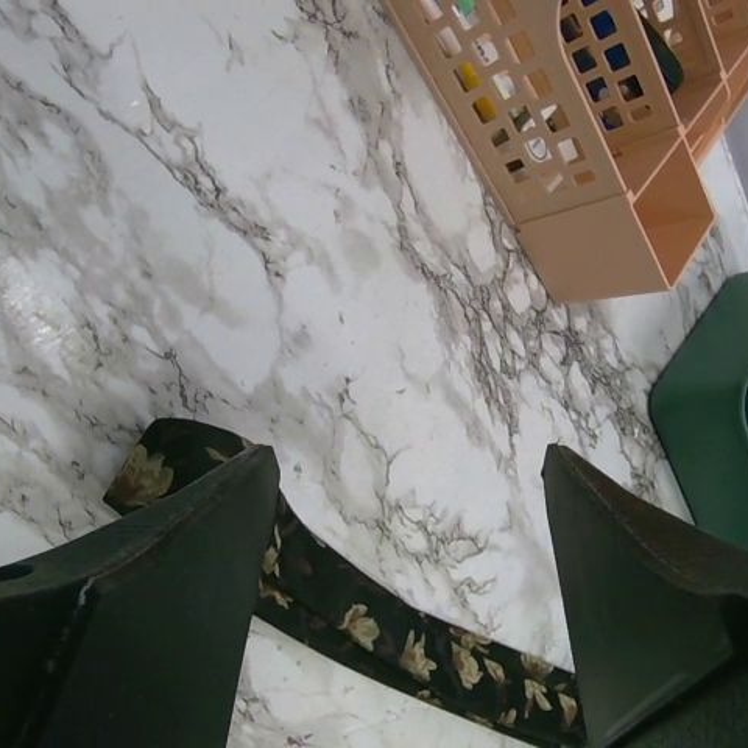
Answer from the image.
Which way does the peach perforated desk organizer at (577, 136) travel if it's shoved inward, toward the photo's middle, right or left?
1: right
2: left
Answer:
2
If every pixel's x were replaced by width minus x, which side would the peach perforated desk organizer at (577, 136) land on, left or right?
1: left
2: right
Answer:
1
